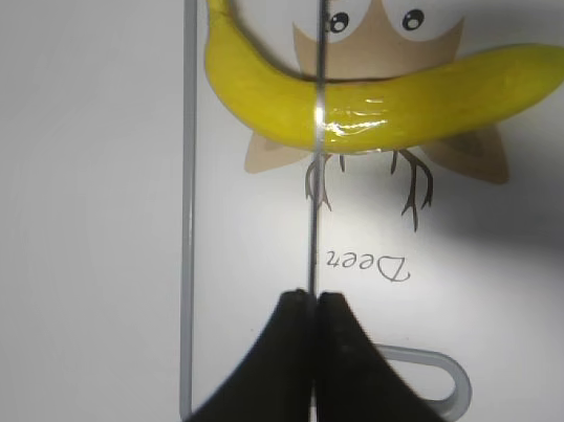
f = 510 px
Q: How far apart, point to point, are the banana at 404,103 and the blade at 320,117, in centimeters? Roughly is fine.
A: 4 centimeters
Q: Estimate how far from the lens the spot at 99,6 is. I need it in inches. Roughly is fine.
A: 12 inches
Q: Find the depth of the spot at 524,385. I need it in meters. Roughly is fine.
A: 0.27 meters
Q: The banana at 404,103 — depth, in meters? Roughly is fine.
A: 0.23 meters
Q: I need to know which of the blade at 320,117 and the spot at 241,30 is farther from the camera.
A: the spot at 241,30
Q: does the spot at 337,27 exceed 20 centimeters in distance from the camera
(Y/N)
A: Y
